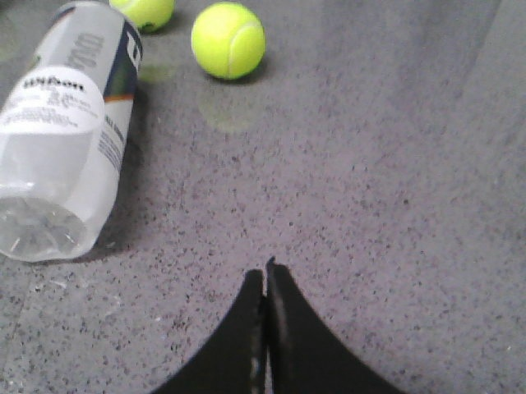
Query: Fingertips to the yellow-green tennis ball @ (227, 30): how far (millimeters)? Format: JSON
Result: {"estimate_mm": 285}
